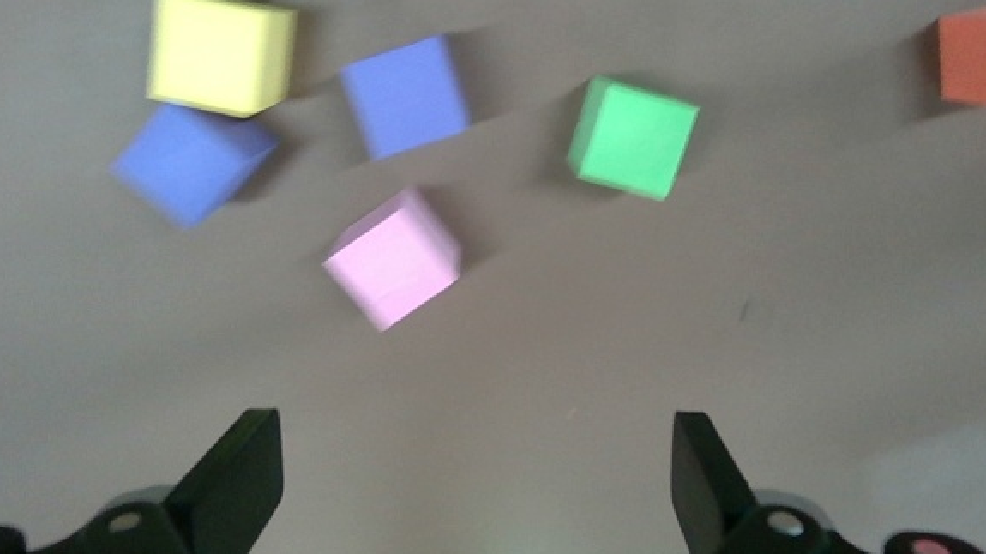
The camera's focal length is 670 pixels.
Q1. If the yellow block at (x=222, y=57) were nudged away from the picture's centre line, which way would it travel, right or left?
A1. Left

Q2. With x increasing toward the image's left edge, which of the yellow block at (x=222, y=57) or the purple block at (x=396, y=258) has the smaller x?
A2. The purple block

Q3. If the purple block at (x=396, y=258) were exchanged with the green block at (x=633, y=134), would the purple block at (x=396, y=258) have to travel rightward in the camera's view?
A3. Yes

